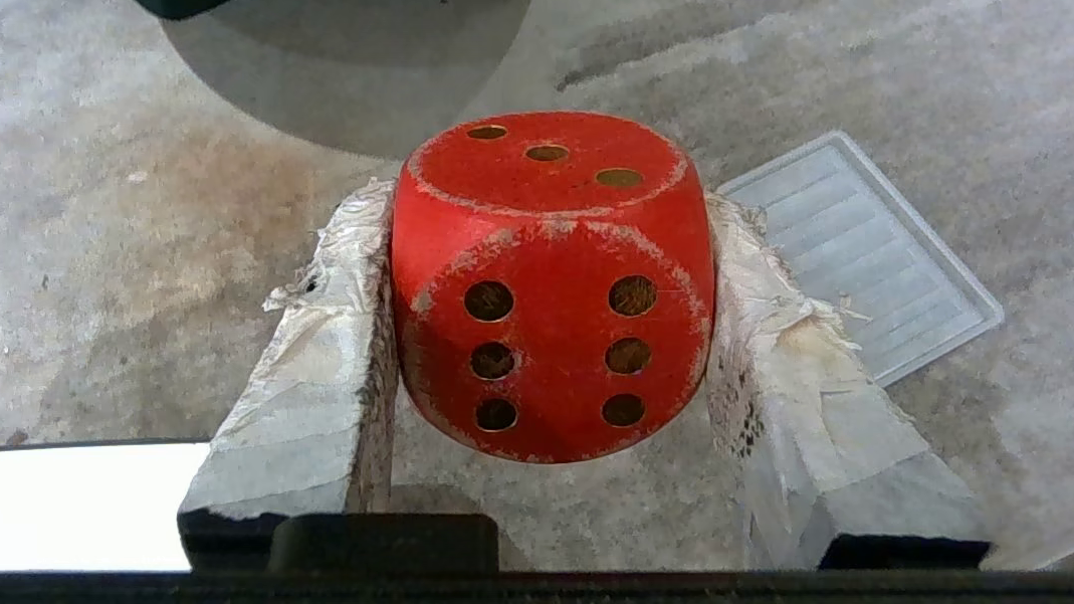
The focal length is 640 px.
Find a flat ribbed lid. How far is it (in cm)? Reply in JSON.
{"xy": [860, 253], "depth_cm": 72.1}
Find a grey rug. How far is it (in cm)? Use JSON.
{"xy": [146, 182], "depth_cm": 86.3}
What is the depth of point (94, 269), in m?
0.82
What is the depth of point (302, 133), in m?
0.87
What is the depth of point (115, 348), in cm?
76.8
